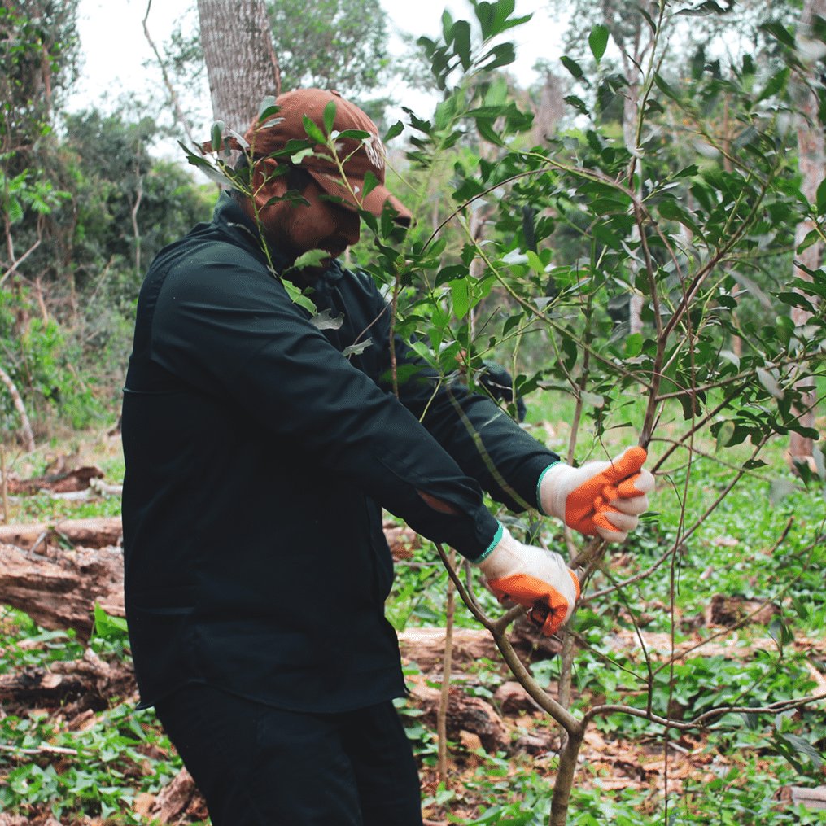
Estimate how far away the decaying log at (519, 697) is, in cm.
354.1
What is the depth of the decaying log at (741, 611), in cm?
421.5
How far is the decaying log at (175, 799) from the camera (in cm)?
282.0
